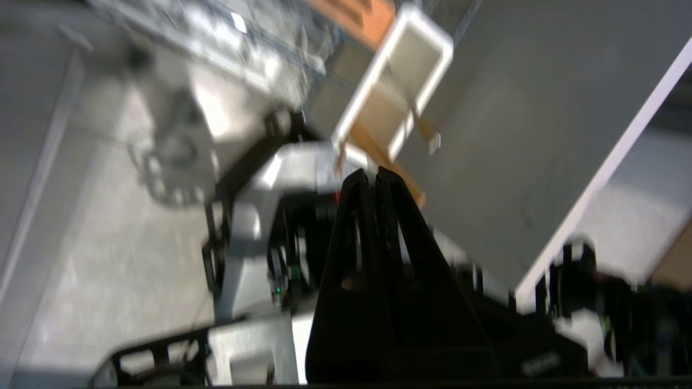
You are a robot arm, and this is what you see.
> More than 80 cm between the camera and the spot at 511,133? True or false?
False
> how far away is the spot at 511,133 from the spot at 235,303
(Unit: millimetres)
A straight line from the spot at 235,303 to the spot at 511,133 would be 728 mm long.
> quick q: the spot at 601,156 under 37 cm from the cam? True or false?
True
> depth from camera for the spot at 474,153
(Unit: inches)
The range from the camera to the spot at 474,153 is 14.1 in.
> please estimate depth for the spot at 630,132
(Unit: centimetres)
The spot at 630,132 sits 23.6 cm from the camera.
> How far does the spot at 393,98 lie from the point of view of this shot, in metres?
From the lens, the spot at 393,98 is about 0.407 m away.
